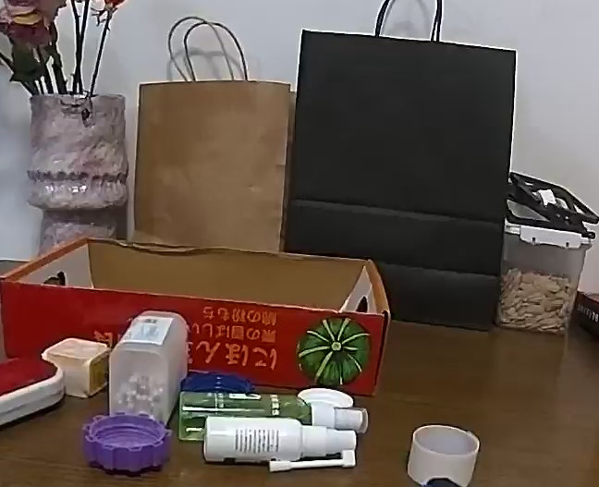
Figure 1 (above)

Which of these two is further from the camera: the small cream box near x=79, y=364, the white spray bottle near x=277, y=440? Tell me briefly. Farther: the small cream box
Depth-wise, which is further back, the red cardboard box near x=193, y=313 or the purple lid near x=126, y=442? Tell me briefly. Probably the red cardboard box.
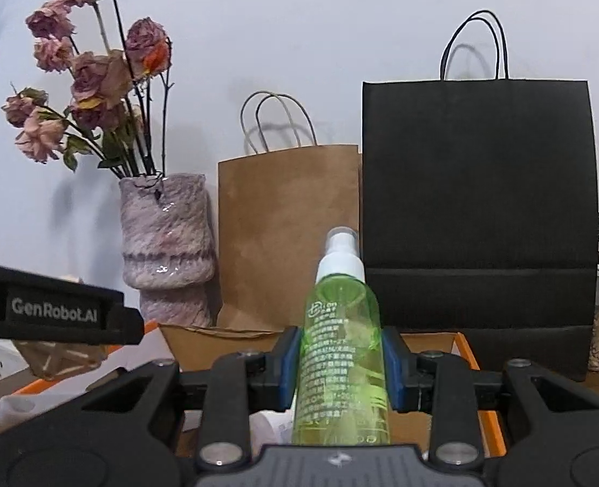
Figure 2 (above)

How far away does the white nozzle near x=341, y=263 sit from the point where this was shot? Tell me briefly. It's roughly 16.3 cm from the lens.
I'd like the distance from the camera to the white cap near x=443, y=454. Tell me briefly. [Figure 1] 40.5 cm from the camera.
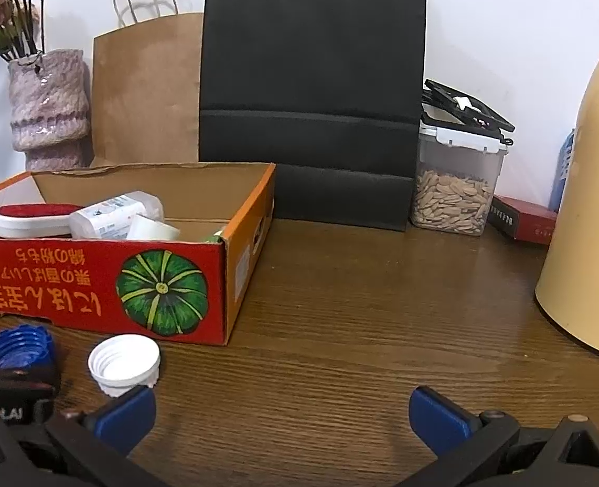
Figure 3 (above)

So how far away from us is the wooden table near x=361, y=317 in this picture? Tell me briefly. That's 27.3 cm.
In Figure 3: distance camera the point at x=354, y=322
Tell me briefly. Roughly 26.7 cm from the viewpoint.
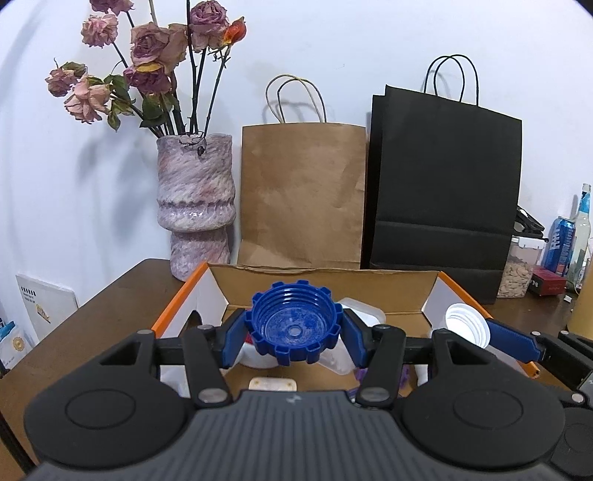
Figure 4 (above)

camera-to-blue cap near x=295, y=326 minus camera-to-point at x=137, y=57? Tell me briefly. -8.9 cm, approximately.
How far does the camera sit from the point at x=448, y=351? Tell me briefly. Approximately 7.9 cm.
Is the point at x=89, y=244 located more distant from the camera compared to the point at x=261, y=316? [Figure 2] Yep
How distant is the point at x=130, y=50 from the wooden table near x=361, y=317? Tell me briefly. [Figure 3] My estimate is 47.8 cm.
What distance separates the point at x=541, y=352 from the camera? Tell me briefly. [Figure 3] Around 24.0 cm.
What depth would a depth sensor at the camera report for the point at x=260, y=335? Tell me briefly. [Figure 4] Looks like 13.4 cm.
